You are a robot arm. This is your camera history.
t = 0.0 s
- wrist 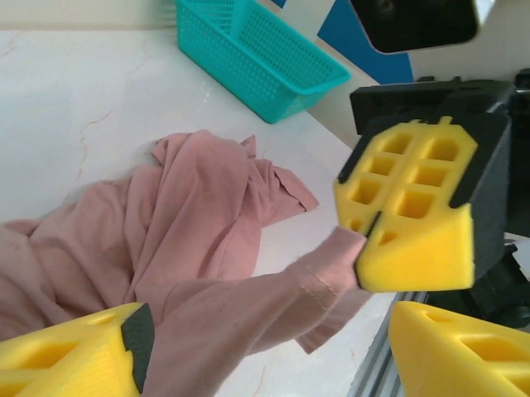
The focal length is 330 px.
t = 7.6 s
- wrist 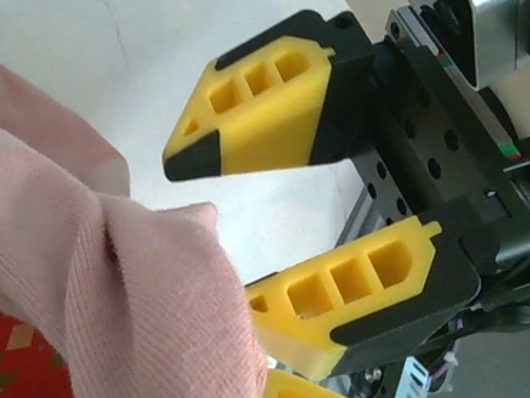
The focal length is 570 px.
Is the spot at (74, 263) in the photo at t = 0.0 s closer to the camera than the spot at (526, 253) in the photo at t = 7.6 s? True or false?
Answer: False.
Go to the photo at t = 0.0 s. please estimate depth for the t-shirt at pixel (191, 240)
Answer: ~34.2 cm.
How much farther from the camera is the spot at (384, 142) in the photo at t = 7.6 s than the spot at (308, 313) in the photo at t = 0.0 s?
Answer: 9.6 cm.
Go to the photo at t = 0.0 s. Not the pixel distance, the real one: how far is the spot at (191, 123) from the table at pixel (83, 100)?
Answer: ~16.0 cm.
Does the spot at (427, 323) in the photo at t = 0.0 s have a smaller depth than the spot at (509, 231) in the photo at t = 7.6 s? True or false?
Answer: True.
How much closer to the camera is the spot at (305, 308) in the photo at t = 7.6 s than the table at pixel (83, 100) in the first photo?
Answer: 31.5 cm.
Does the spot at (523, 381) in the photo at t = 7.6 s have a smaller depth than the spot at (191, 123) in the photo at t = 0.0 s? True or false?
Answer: False.
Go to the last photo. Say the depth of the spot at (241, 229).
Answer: ~39.7 cm.
